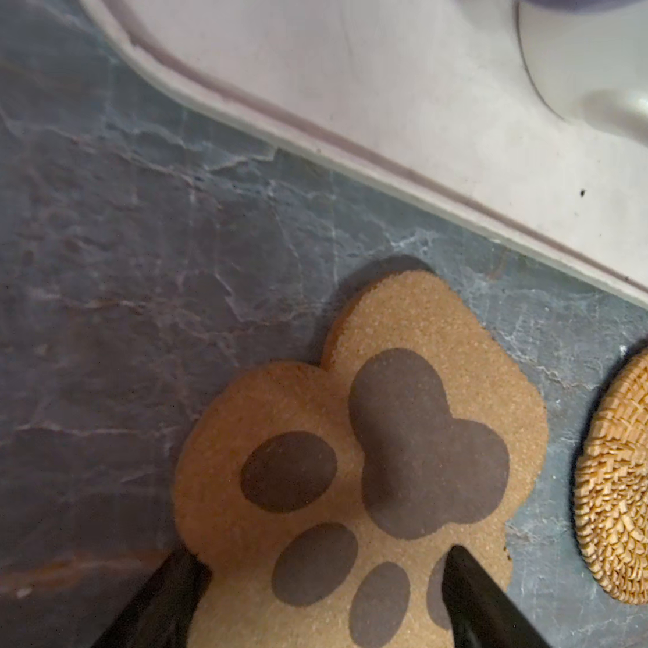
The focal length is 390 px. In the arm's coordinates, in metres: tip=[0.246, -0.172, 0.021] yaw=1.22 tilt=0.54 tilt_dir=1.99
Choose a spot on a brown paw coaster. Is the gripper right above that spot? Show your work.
Brown paw coaster: pixel (369, 472)
Going straight down, the gripper lands at: (301, 550)
Error right in the picture ≈ 0.020 m
Error up in the picture ≈ 0.016 m
Picture right, in the arm's axes = (cos(yaw), sin(yaw)) = (cos(1.22), sin(1.22)) = (0.344, 0.939)
Picture up, in the arm's axes = (-sin(yaw), cos(yaw)) = (-0.939, 0.344)
Move = error right × picture right + error up × picture up = 0.020 × (0.344, 0.939) + 0.016 × (-0.939, 0.344) = (-0.008, 0.024) m
Target = tip + move = (0.246, -0.172) + (-0.008, 0.024) = (0.238, -0.148) m
Distance to move = √((-0.008)² + 0.024²) = 0.025 m
Lined up (within 0.02 m)? 0.025 ≥ 0.02, so no
